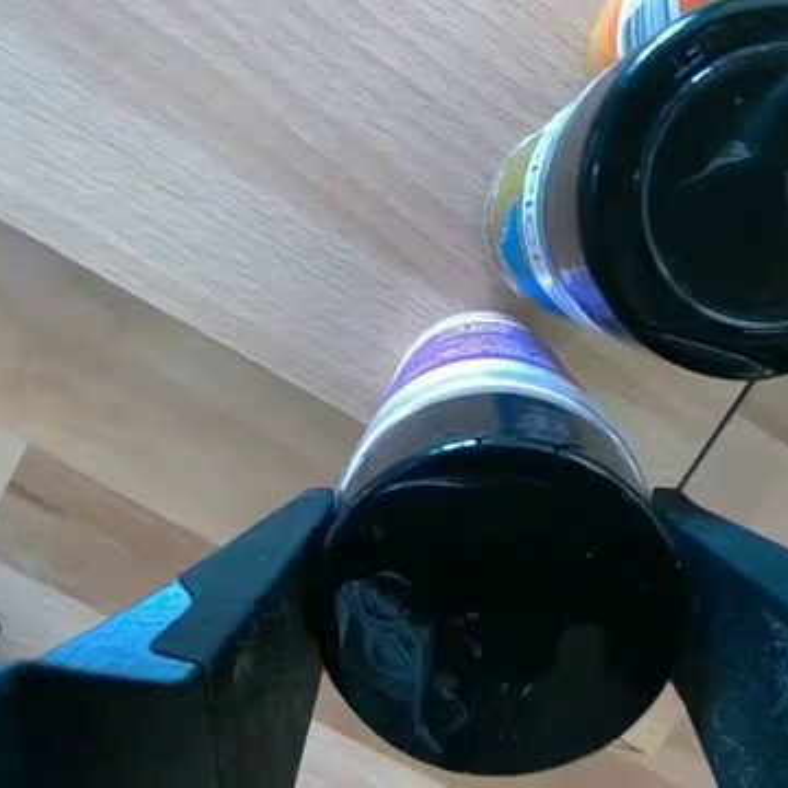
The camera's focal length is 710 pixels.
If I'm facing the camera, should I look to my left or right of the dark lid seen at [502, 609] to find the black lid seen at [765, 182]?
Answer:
left
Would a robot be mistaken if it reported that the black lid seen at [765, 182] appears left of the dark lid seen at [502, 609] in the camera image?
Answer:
yes
